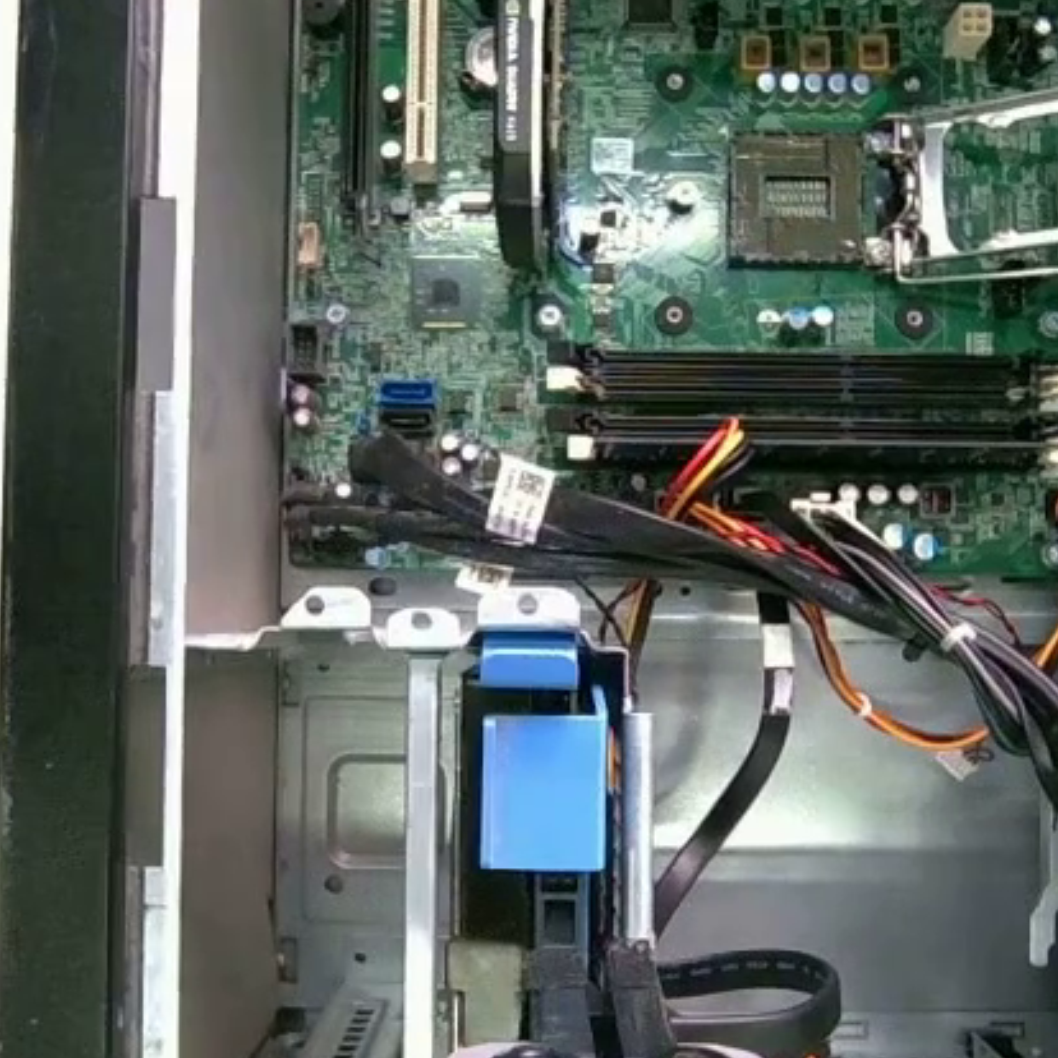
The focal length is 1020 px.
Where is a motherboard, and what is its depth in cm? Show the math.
Location: (604, 210)
Opposite edges: (292, 274), (1049, 274)
Apparent size = 1049 - 292 = 757 px
Physical size ≈ 22.9 cm
Depth = focal length * physical size / apparent size = 1020 * 22.9 / 757 = 30.9 cm
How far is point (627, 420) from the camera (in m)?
0.304
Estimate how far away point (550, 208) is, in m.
0.280
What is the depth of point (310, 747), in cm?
32.3
